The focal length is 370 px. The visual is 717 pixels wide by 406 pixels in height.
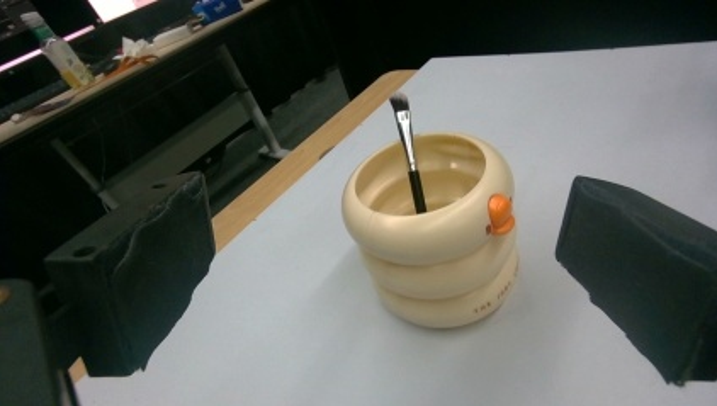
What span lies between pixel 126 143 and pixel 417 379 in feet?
5.53

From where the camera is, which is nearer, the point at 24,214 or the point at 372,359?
the point at 372,359

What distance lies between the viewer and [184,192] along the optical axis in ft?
0.27

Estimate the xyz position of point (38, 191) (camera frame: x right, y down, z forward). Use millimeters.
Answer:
(-1113, -41, 1260)

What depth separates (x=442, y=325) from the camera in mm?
234

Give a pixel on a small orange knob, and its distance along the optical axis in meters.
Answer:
(502, 214), 0.187 meters

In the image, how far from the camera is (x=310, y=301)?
298mm

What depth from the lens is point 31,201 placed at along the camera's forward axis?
125.2cm

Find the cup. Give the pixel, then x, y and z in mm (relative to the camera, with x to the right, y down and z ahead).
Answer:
(432,233), at (38, 16, 189)

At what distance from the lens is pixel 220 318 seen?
31.3 cm

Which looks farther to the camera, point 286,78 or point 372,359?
point 286,78

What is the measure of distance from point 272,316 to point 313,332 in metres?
0.04

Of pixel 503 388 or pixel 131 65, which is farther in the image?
pixel 131 65

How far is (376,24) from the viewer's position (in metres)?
1.24

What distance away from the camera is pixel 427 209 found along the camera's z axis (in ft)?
0.90

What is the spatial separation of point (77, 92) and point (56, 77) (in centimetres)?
35.8

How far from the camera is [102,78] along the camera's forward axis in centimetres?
106.7

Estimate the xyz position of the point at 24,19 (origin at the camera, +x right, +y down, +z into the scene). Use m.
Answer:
(-0.914, -0.502, 0.998)

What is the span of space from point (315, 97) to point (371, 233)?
242.3 centimetres
